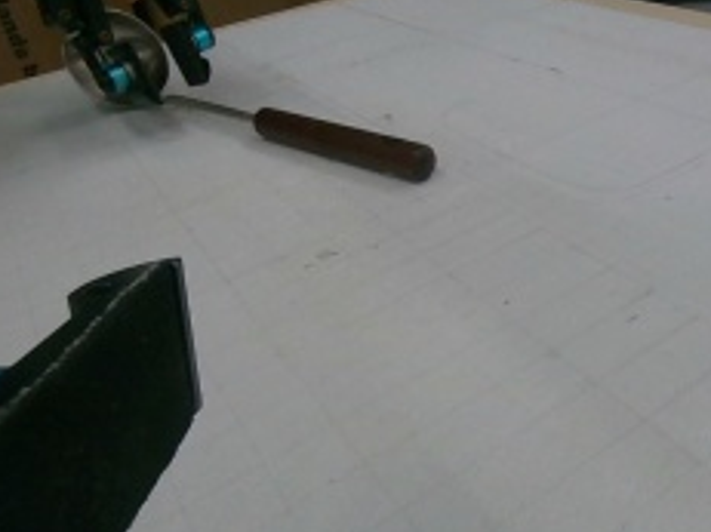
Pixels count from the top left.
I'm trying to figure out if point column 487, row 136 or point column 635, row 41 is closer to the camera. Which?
Point column 487, row 136

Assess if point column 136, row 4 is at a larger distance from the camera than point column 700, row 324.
Yes

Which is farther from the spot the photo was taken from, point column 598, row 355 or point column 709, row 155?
Point column 709, row 155

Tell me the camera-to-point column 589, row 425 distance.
~18.2 centimeters

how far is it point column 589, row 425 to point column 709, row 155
~17.9 centimeters

